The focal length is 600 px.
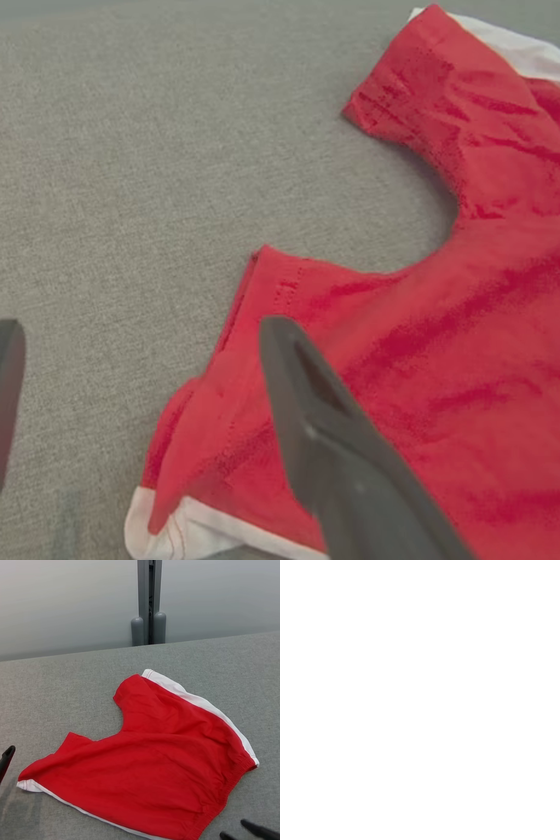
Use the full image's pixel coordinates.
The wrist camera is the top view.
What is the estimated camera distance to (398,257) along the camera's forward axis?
0.287m

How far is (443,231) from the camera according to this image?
0.988 ft

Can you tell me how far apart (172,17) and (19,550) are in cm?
32.3

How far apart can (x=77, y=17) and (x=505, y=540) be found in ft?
1.173

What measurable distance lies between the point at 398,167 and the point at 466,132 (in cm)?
3.5

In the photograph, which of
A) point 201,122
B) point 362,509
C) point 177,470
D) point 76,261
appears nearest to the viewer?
point 362,509

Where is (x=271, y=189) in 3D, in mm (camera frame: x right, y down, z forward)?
(-5, -44, 293)

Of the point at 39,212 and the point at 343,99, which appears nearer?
the point at 39,212

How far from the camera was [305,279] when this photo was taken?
25.0cm

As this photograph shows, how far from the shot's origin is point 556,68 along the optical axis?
1.249 feet

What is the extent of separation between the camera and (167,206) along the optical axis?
0.897 feet

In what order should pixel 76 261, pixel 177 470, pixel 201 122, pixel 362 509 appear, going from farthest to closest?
1. pixel 201 122
2. pixel 76 261
3. pixel 177 470
4. pixel 362 509

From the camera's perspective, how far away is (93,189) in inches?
10.66

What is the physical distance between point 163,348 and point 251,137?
13.2 cm

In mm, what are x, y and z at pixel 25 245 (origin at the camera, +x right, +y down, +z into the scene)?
(-109, -14, 244)

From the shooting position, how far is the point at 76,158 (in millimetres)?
279

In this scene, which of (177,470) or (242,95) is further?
(242,95)

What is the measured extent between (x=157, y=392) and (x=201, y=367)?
0.77 inches

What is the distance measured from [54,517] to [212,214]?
14.4cm

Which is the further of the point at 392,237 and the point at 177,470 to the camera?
the point at 392,237

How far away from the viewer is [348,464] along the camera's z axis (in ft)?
0.265

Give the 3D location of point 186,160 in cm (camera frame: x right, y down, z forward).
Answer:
(-4.6, -5.9, 29.3)

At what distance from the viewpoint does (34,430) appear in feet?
0.675
